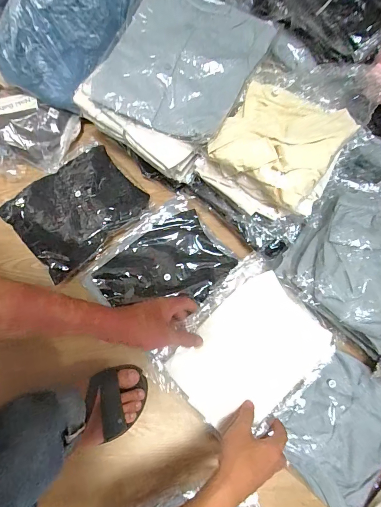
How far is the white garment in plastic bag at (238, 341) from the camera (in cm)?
53.1
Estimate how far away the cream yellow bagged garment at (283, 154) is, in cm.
50.8
